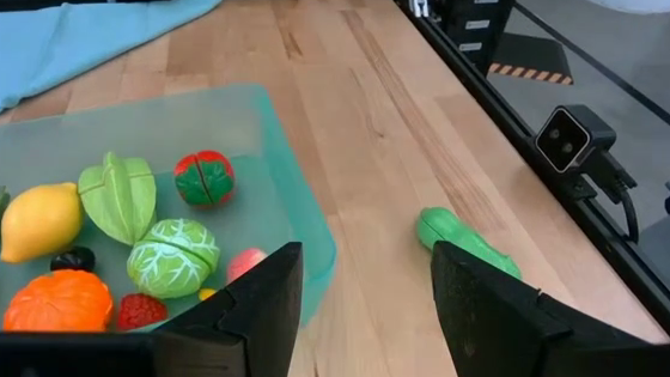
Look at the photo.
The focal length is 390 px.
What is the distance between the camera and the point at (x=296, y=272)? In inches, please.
approx. 3.7 inches
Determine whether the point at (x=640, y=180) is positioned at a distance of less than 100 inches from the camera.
yep
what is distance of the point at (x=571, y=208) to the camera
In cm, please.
approx. 32.3 centimetres
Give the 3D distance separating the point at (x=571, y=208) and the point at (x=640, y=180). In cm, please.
approx. 168.7 centimetres
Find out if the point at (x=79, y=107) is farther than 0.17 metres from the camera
yep
